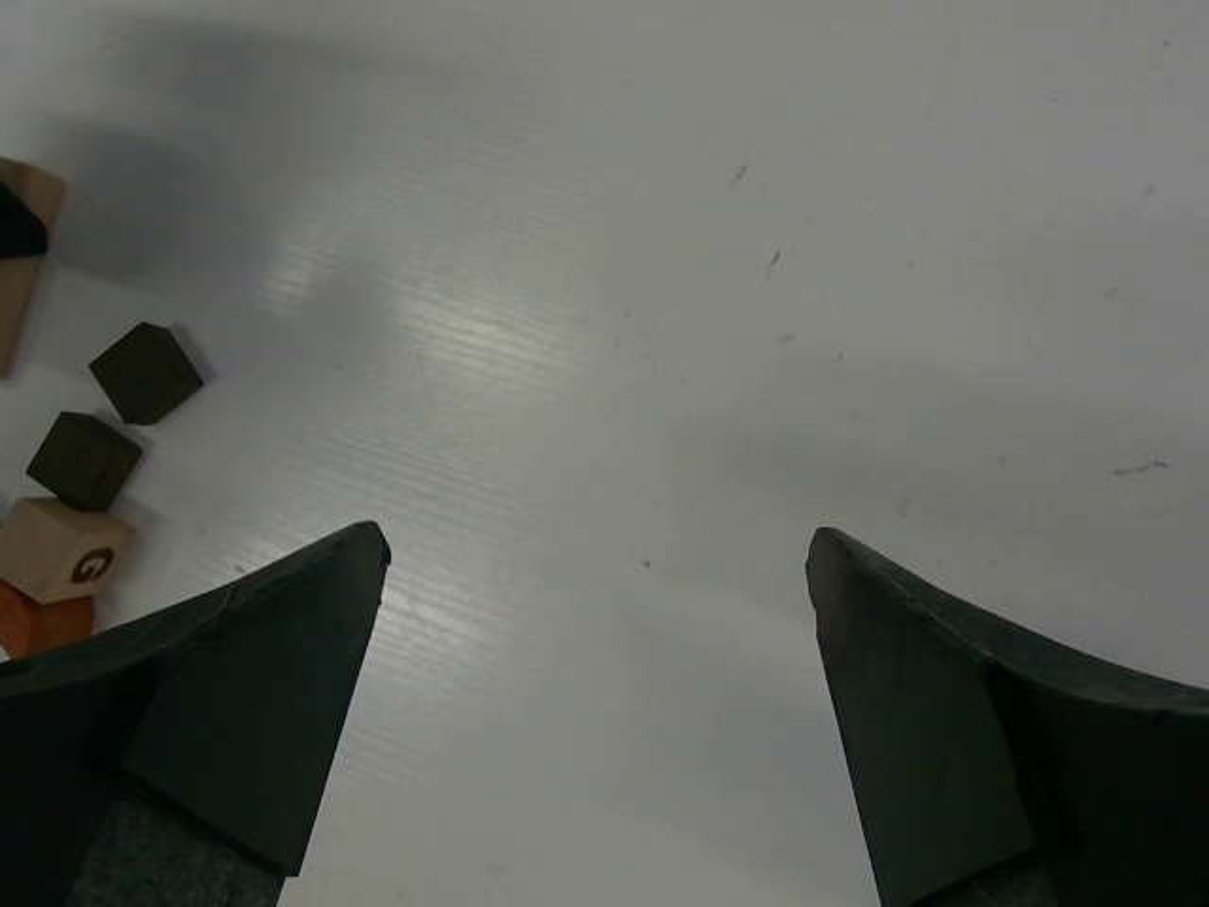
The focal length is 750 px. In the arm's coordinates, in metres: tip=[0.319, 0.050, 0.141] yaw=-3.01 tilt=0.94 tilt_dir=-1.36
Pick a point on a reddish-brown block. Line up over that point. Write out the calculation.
Reddish-brown block: pixel (34, 628)
Going straight down, the gripper lands at: (647, 520)
Offset right in the image: about -0.226 m
Offset up in the image: about -0.041 m
Image right, in the arm's axes = (cos(yaw), sin(yaw)) = (cos(-3.01), sin(-3.01)) = (-0.991, -0.131)
Image up, in the arm's axes = (-sin(yaw), cos(yaw)) = (0.131, -0.991)
Move = offset right * image right + offset up * image up = -0.226 * (-0.991, -0.131) + (-0.041) * (0.131, -0.991) = (0.219, 0.070) m
Target = tip + move = (0.319, 0.050) + (0.219, 0.070) = (0.538, 0.120) m
Distance to move = sqrt(0.219^2 + 0.070^2) = 0.230 m
Lined up to begin with (within 0.02 m)? 0.230 >= 0.02, so no
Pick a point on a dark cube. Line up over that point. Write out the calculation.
Dark cube: pixel (144, 373)
Going straight down, the gripper lands at: (647, 520)
Offset right in the image: about -0.195 m
Offset up in the image: about 0.057 m
Image right, in the arm's axes = (cos(yaw), sin(yaw)) = (cos(-3.01), sin(-3.01)) = (-0.991, -0.131)
Image up, in the arm's axes = (-sin(yaw), cos(yaw)) = (0.131, -0.991)
Move = offset right * image right + offset up * image up = -0.195 * (-0.991, -0.131) + 0.057 * (0.131, -0.991) = (0.201, -0.031) m
Target = tip + move = (0.319, 0.050) + (0.201, -0.031) = (0.520, 0.019) m
Distance to move = sqrt(0.201^2 + (-0.031)^2) = 0.203 m
Lined up to begin with (within 0.02 m)? 0.203 >= 0.02, so no
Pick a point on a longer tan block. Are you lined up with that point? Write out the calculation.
Longer tan block: pixel (34, 188)
Going straight down, the gripper lands at: (647, 520)
Offset right in the image: about -0.247 m
Offset up in the image: about 0.134 m
Image right, in the arm's axes = (cos(yaw), sin(yaw)) = (cos(-3.01), sin(-3.01)) = (-0.991, -0.131)
Image up, in the arm's axes = (-sin(yaw), cos(yaw)) = (0.131, -0.991)
Move = offset right * image right + offset up * image up = -0.247 * (-0.991, -0.131) + 0.134 * (0.131, -0.991) = (0.262, -0.100) m
Target = tip + move = (0.319, 0.050) + (0.262, -0.100) = (0.581, -0.050) m
Distance to move = sqrt(0.262^2 + (-0.100)^2) = 0.280 m
Lined up (within 0.02 m)? 0.280 >= 0.02, so no
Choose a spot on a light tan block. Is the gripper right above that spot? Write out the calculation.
Light tan block: pixel (61, 552)
Going straight down, the gripper lands at: (647, 520)
Offset right in the image: about -0.215 m
Offset up in the image: about -0.012 m
Image right, in the arm's axes = (cos(yaw), sin(yaw)) = (cos(-3.01), sin(-3.01)) = (-0.991, -0.131)
Image up, in the arm's axes = (-sin(yaw), cos(yaw)) = (0.131, -0.991)
Move = offset right * image right + offset up * image up = -0.215 * (-0.991, -0.131) + (-0.012) * (0.131, -0.991) = (0.211, 0.040) m
Target = tip + move = (0.319, 0.050) + (0.211, 0.040) = (0.530, 0.090) m
Distance to move = sqrt(0.211^2 + 0.040^2) = 0.215 m
Lined up (within 0.02 m)? 0.215 >= 0.02, so no
